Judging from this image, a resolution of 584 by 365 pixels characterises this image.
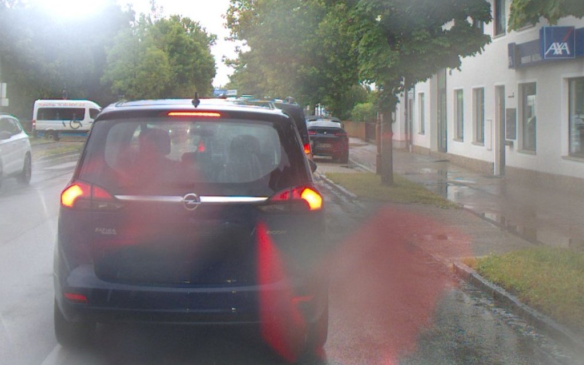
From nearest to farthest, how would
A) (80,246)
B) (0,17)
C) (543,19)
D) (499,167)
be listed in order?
(80,246)
(543,19)
(499,167)
(0,17)

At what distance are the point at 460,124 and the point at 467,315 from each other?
24.5 meters

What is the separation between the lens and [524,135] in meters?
23.3

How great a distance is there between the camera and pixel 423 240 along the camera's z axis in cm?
1207

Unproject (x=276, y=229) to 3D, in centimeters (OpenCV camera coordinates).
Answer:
(-9, 26, 548)

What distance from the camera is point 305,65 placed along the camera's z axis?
4483 centimetres

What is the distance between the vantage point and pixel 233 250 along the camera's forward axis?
5483 mm

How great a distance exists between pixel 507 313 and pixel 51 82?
4275cm

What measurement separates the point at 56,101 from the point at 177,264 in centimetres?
5527

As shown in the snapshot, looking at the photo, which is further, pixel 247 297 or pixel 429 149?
pixel 429 149

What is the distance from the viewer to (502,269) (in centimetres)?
895

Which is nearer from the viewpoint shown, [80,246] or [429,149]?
[80,246]

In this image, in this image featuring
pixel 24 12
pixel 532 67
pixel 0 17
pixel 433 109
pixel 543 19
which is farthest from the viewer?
pixel 24 12

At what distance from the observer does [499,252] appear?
32.7ft

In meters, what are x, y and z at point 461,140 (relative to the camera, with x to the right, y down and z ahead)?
(5.55, -1.33, 30.35)

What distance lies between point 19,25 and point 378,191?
115 feet

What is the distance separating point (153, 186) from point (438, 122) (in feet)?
103

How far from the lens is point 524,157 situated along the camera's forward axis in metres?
23.0

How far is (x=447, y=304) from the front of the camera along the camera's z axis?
7937 millimetres

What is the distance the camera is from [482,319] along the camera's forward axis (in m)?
7.35

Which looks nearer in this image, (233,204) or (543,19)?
(233,204)

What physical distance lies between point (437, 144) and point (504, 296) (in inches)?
1117

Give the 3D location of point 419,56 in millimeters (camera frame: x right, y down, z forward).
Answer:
(2698, -2525, 19445)
